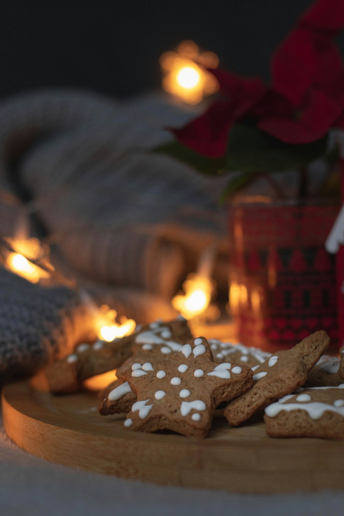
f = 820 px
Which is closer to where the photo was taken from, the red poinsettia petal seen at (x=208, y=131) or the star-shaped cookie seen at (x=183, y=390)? The star-shaped cookie, by the look of it.
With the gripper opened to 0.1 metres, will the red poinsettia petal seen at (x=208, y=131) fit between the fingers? Yes
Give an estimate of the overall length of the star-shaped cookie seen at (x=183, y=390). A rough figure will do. Roughly 8 centimetres at its longest.
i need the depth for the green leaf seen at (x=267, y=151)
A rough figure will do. Its depth is about 60 centimetres.
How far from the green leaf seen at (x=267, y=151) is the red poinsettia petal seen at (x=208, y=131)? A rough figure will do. About 5 centimetres.
